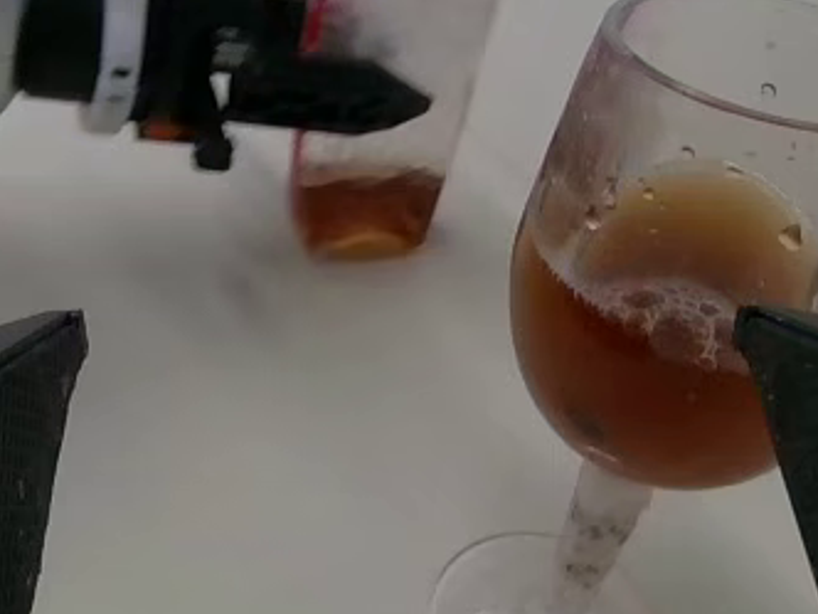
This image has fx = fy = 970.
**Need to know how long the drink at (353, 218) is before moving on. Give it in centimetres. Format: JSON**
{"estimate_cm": 5.4}

